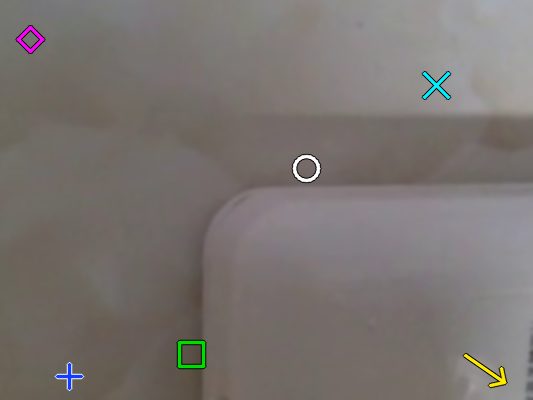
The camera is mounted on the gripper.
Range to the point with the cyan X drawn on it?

10.0 centimeters.

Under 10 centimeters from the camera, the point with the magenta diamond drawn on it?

Yes.

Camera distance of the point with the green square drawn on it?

9.3 centimeters.

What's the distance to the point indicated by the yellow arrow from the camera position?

8.8 centimeters.

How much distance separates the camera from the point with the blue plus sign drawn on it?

8.8 centimeters.

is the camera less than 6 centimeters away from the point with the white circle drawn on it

No.

